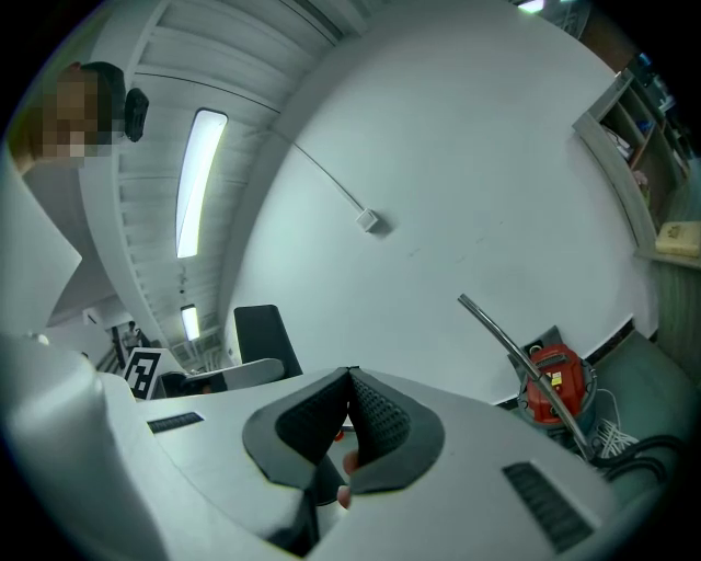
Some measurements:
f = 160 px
(1) what is distance of pixel (399,334) to the camera
(in centimetres)
Solution: Approx. 86.1 cm.
(2) How far do you reckon pixel (490,348) is from pixel (347,289) in centimetres?
Solution: Approx. 82.2 cm.
(3) Which is farther out, pixel (451,183) or pixel (347,289)?
Solution: Pixel (347,289).
(4) Could you figure out which of pixel (467,362) and pixel (225,167) is farther away?
Solution: Pixel (225,167).
(5) From the camera, how far is pixel (364,260) in centimetres?
Solution: Approx. 88.3 cm.
